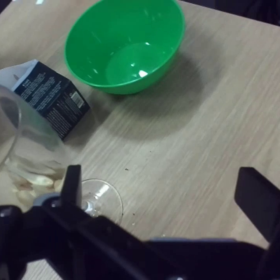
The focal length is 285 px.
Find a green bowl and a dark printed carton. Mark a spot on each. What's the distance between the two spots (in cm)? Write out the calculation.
Green bowl: at (127, 51), depth ≈ 42.5 cm
Dark printed carton: at (53, 101), depth ≈ 35.6 cm
Offset across the image ≈ 12.9 cm
Depth offset = 42.5 - 35.6 = 6.9 cm
Total distance = √(offset across the image² + depth offset²) = √(12.9² + 6.9²) = 14.6 cm
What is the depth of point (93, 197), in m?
0.36
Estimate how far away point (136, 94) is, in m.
0.39
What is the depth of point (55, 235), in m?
0.11
